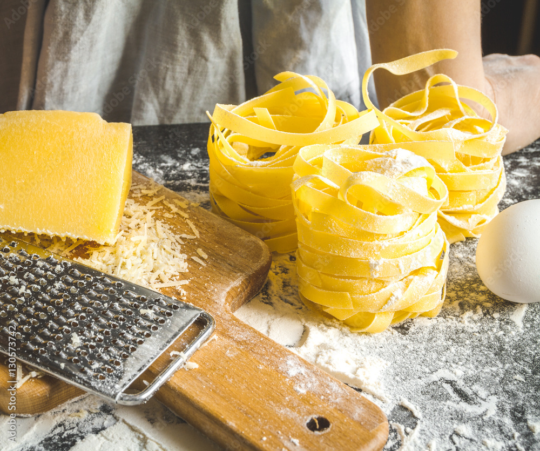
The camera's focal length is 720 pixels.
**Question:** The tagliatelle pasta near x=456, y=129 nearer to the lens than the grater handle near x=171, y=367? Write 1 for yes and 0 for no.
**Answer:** 0

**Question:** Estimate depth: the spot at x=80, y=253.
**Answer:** The depth is 349 mm.

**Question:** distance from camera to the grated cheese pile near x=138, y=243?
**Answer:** The grated cheese pile near x=138, y=243 sits about 351 mm away.

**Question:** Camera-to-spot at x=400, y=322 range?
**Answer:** Depth: 327 mm.

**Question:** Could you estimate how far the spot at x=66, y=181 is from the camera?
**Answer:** Roughly 350 mm from the viewpoint.

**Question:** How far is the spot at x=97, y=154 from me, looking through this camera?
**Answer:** The spot at x=97, y=154 sits about 357 mm away.

